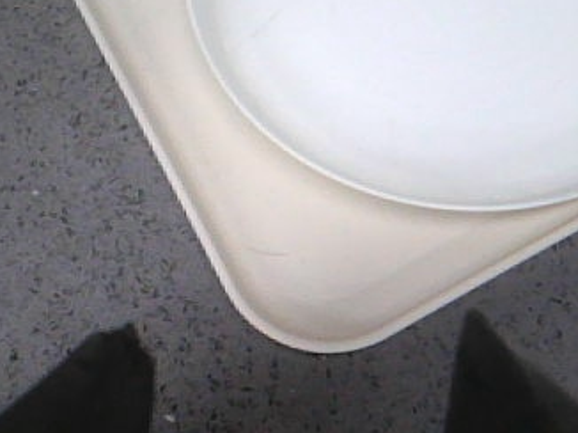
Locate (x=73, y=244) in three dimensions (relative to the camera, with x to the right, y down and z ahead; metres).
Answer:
(-0.069, 0.009, 0.278)

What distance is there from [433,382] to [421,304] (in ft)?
0.07

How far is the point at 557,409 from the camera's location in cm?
9.6

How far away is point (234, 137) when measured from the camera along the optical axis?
0.28 metres

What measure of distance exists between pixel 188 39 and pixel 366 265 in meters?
0.10

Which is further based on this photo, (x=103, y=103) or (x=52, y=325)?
(x=103, y=103)

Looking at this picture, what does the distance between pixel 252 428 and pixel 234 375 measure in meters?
0.02

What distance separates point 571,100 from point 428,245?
6.8 centimetres

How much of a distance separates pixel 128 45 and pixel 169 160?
0.163ft

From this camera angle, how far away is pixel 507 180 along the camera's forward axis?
26.9cm

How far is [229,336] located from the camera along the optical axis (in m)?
0.26

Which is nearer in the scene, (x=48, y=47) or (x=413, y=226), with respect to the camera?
(x=413, y=226)

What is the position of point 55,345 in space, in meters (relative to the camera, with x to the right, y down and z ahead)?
(-0.071, 0.039, 0.268)

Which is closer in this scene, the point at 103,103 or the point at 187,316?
the point at 187,316

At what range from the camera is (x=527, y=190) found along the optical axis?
266 mm

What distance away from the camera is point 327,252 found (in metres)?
0.27

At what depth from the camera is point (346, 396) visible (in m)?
0.25

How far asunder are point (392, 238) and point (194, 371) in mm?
72

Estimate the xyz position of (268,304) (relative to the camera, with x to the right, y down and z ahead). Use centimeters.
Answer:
(-0.6, 2.6, 26.2)

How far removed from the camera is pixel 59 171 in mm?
288

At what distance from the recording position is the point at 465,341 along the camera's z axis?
0.398 ft
